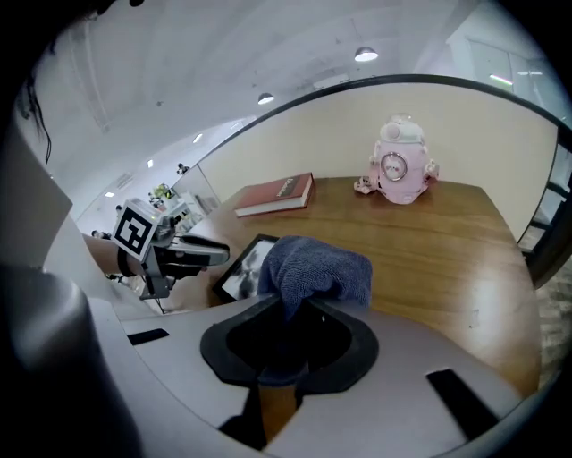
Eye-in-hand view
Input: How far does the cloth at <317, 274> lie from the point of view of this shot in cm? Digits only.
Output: 9.4
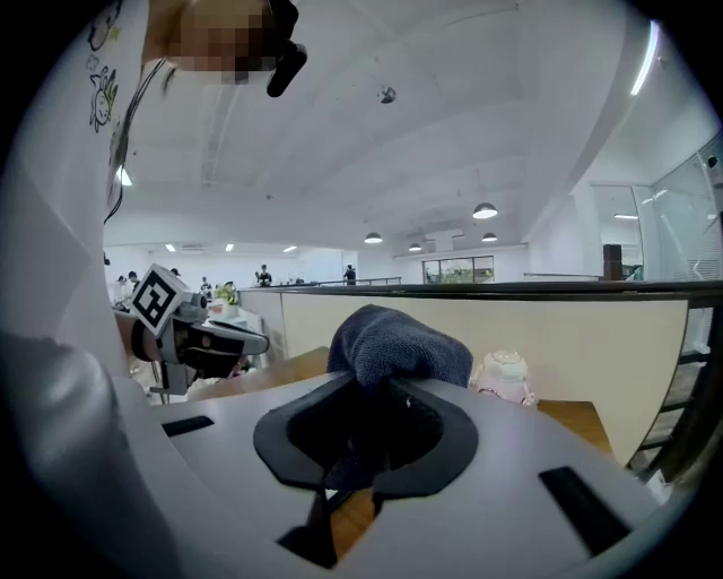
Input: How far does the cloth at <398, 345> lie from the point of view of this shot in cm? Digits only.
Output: 9.5
